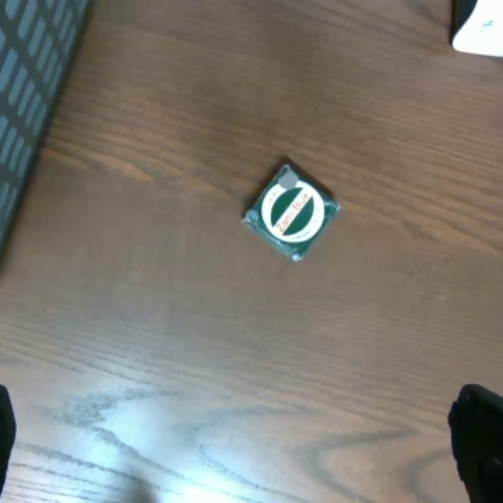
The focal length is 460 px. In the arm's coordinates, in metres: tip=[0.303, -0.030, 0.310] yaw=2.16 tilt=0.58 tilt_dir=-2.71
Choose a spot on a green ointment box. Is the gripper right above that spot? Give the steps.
Green ointment box: pixel (291, 214)
Going straight down, the gripper lands at: (189, 327)
Gap right in the picture ≈ 0.087 m
Gap up in the picture ≈ 0.102 m
Picture right, in the arm's axes = (cos(yaw), sin(yaw)) = (cos(2.16), sin(2.16)) = (-0.556, 0.831)
Picture up, in the arm's axes = (-sin(yaw), cos(yaw)) = (-0.831, -0.556)
Move = gap right * picture right + gap up * picture up = 0.087 * (-0.556, 0.831) + 0.102 * (-0.831, -0.556) = (-0.133, 0.016) m
Goal = tip + move = (0.303, -0.030) + (-0.133, 0.016) = (0.170, -0.014) m
Length of the move = sqrt((-0.133)^2 + 0.016^2) = 0.134 m
Lined up (within 0.02 m)? 0.134 >= 0.02, so no
